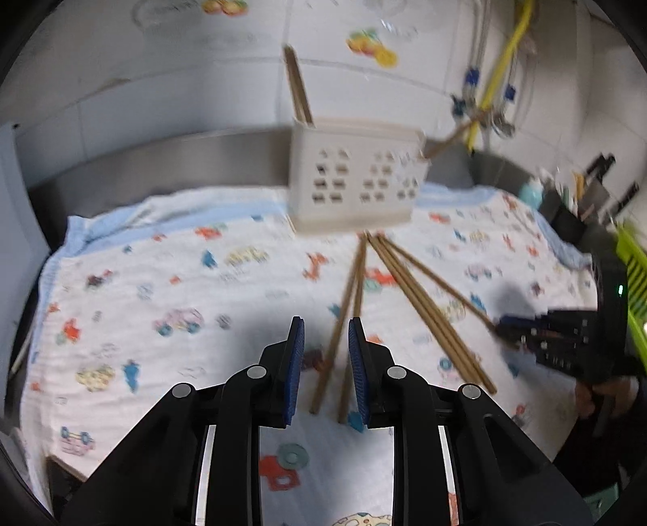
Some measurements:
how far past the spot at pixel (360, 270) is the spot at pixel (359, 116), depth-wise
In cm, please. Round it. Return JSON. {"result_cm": 10}
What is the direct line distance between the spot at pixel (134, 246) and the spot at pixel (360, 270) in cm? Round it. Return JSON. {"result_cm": 30}
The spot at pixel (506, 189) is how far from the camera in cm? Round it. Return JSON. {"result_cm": 57}
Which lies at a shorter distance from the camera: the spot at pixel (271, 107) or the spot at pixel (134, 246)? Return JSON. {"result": "spot at pixel (134, 246)"}
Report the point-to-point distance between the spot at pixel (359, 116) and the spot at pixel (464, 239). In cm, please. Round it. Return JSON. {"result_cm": 28}
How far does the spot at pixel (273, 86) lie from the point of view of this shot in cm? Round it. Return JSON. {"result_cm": 30}
